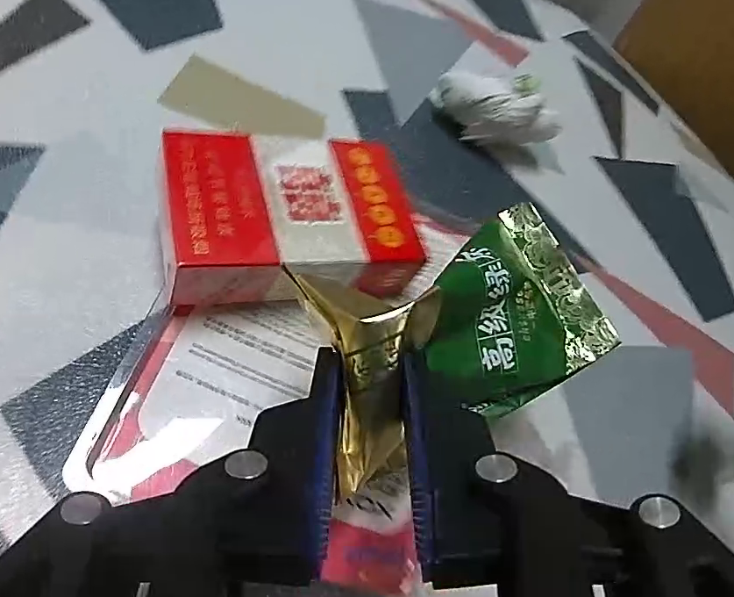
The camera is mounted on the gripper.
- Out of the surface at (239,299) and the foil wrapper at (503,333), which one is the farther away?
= surface at (239,299)
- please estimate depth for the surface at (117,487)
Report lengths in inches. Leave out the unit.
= 5.2
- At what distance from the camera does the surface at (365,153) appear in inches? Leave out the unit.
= 7.9
